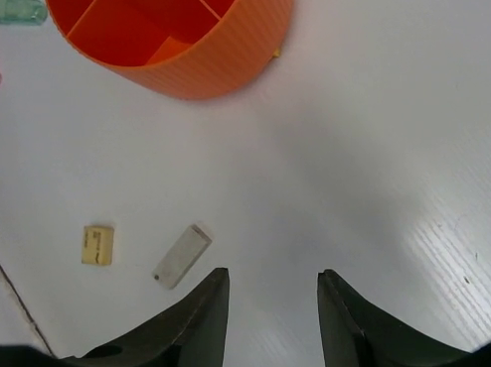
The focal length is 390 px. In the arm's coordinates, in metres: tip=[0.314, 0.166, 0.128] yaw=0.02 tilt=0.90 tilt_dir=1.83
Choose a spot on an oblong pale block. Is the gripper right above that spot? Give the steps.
Oblong pale block: at (184, 257)
Going straight down, the gripper lands at: (329, 252)
Offset right in the image ≈ -0.115 m
Offset up in the image ≈ -0.005 m
Image right, in the arm's axes = (cos(yaw), sin(yaw)) = (cos(0.02), sin(0.02)) = (1.000, 0.020)
Image up, in the arm's axes = (-sin(yaw), cos(yaw)) = (-0.020, 1.000)
Move = offset right × image right + offset up × image up = -0.115 × (1.000, 0.020) + (-0.005) × (-0.020, 1.000) = (-0.115, -0.007) m
Goal = tip + move = (0.314, 0.166) + (-0.115, -0.007) = (0.199, 0.159) m
Length of the move = √((-0.115)² + (-0.007)²) = 0.115 m
Lined up (within 0.02 m)? 0.115 ≥ 0.02, so no
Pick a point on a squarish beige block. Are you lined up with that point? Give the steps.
Squarish beige block: at (98, 244)
Going straight down, the gripper lands at: (329, 252)
Offset right in the image ≈ -0.195 m
Offset up in the image ≈ 0.005 m
Image right, in the arm's axes = (cos(yaw), sin(yaw)) = (cos(0.02), sin(0.02)) = (1.000, 0.020)
Image up, in the arm's axes = (-sin(yaw), cos(yaw)) = (-0.020, 1.000)
Move = offset right × image right + offset up × image up = -0.195 × (1.000, 0.020) + 0.005 × (-0.020, 1.000) = (-0.195, 0.001) m
Goal = tip + move = (0.314, 0.166) + (-0.195, 0.001) = (0.119, 0.167) m
Length of the move = √((-0.195)² + 0.001²) = 0.195 m
Lined up (within 0.02 m)? 0.195 ≥ 0.02, so no
